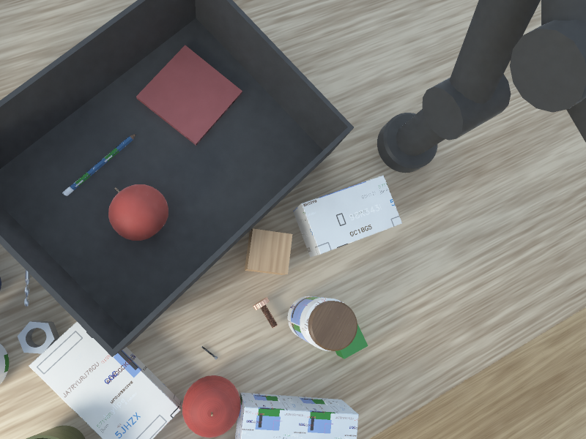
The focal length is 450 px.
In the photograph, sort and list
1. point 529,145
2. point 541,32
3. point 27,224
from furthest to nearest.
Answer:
point 529,145 > point 27,224 > point 541,32

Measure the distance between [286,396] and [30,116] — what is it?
1.649 ft

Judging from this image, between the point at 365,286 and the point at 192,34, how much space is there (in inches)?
18.38

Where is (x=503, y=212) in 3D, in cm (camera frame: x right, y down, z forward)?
(34.8, -1.2, 74.2)

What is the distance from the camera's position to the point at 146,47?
2.133 ft

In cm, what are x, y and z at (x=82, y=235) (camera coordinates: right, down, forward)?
(-28.9, 2.3, 61.7)

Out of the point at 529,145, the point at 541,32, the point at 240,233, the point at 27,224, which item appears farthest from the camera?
the point at 529,145

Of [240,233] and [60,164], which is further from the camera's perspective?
[60,164]

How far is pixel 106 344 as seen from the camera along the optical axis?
495 mm

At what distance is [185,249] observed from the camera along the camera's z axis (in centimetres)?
63.9

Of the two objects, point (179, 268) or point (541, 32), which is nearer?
point (541, 32)

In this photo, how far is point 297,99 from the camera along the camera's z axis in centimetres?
63.6

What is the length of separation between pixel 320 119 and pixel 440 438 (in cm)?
72.9

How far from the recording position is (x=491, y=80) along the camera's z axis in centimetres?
48.4

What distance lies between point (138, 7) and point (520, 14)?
1.427ft

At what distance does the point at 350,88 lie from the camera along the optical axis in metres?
0.725

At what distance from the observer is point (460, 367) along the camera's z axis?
2.265 ft

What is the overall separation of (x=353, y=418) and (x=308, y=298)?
0.161 m

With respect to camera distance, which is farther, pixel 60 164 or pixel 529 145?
pixel 529 145

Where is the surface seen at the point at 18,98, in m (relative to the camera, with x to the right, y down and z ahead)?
(-0.320, -0.141, 0.524)

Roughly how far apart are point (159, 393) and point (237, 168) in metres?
0.325

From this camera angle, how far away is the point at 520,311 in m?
0.722

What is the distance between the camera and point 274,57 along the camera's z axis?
1.955ft
